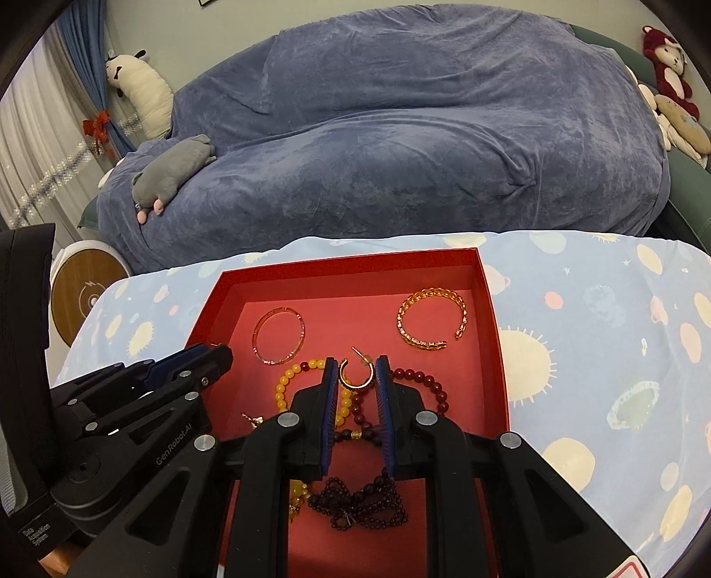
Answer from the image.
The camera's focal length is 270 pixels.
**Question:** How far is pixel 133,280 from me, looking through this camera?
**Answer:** 43.6 cm.

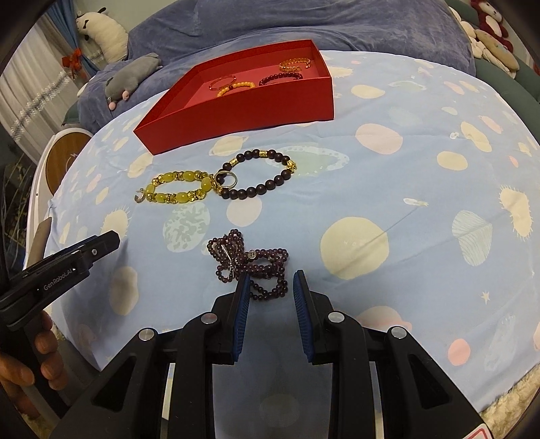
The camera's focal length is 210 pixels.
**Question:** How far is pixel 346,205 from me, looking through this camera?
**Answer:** 14.2 cm.

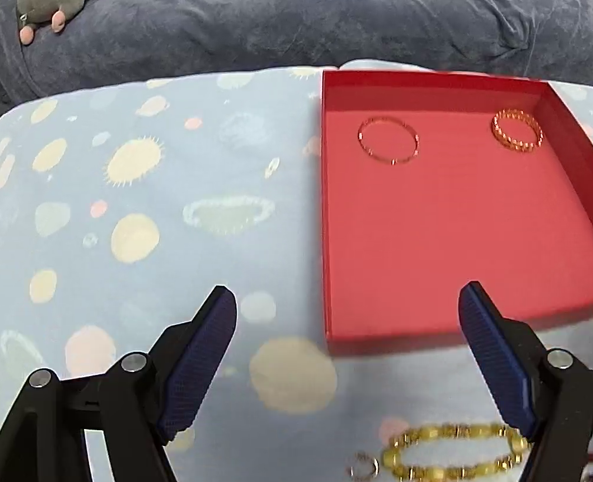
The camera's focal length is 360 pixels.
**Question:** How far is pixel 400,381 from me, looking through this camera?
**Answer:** 20.6 cm.

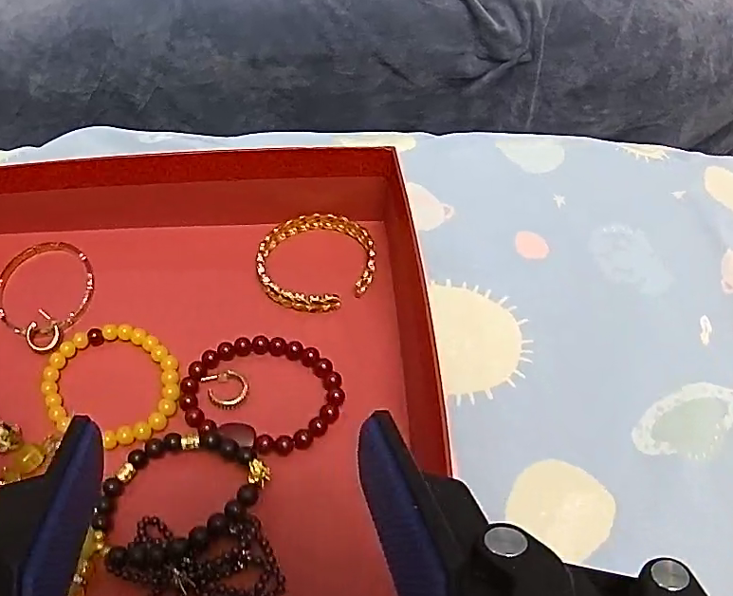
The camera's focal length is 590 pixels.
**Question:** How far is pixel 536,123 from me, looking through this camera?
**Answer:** 79.9 cm.

